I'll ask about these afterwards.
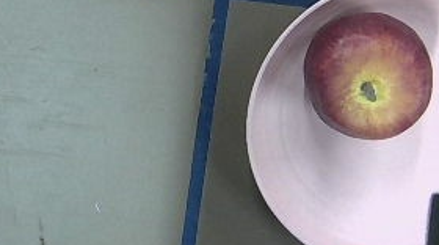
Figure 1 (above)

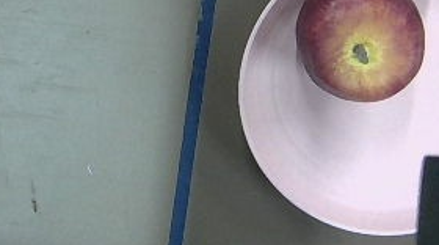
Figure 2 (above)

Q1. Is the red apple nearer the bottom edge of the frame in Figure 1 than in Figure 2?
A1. yes

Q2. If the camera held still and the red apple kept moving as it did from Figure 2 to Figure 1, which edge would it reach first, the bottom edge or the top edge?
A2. the bottom edge

